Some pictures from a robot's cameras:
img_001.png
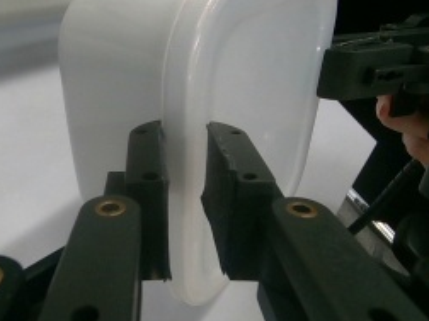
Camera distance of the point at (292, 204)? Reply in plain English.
The point at (292, 204) lies at roughly 0.080 m from the camera.
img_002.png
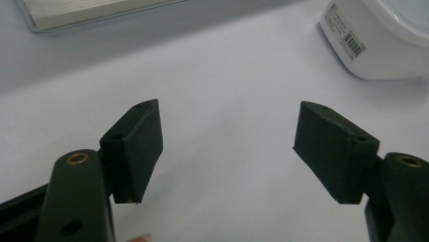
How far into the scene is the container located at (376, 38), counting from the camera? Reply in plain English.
In this image, the depth of the container located at (376, 38) is roughly 0.196 m.
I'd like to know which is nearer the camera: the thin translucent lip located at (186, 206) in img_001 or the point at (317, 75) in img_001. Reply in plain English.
For the thin translucent lip located at (186, 206) in img_001 versus the point at (317, 75) in img_001, closer to the camera is the thin translucent lip located at (186, 206) in img_001.
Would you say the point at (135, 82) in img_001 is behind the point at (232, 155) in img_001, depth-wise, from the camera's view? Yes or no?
Yes
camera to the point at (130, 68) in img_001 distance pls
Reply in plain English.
Judging by eye, the point at (130, 68) in img_001 is 0.121 m from the camera.
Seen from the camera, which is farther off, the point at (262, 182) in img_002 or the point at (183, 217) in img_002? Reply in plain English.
Seen from the camera, of the point at (262, 182) in img_002 and the point at (183, 217) in img_002 the further one is the point at (262, 182) in img_002.
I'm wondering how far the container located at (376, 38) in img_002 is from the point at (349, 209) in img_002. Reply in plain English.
Measured in 3D, the distance from the point at (349, 209) in img_002 to the container located at (376, 38) in img_002 is 0.152 m.
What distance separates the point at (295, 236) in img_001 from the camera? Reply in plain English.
The distance between the lens and the point at (295, 236) in img_001 is 0.069 m.
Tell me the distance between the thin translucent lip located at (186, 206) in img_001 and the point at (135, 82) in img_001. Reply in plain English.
The distance of the thin translucent lip located at (186, 206) in img_001 from the point at (135, 82) in img_001 is about 0.044 m.
